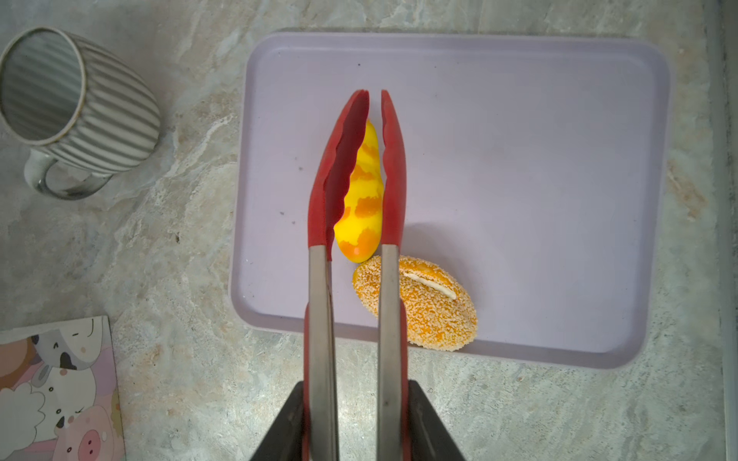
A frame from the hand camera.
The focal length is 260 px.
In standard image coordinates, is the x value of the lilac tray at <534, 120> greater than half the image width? yes
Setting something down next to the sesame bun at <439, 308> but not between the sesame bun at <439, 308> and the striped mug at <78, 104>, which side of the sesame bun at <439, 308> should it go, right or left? right
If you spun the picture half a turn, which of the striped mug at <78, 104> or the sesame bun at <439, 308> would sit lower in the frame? the striped mug
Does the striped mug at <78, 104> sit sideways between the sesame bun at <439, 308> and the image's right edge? no
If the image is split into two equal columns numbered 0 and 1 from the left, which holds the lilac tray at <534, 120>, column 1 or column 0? column 1
